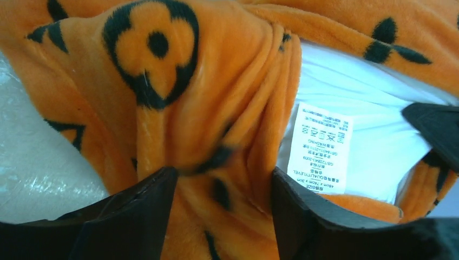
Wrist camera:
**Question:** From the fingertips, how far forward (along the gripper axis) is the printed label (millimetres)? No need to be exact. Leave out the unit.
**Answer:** 33

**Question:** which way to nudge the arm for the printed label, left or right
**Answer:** right

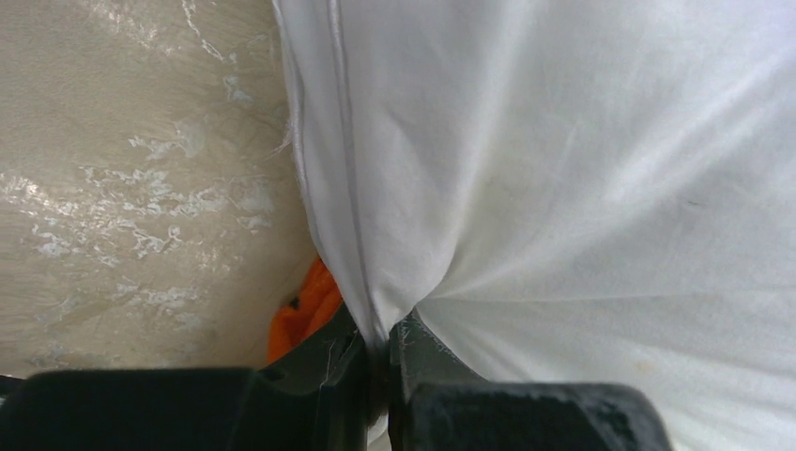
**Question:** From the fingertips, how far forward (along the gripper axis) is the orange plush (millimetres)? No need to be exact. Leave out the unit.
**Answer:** 52

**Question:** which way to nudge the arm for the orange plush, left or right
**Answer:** left

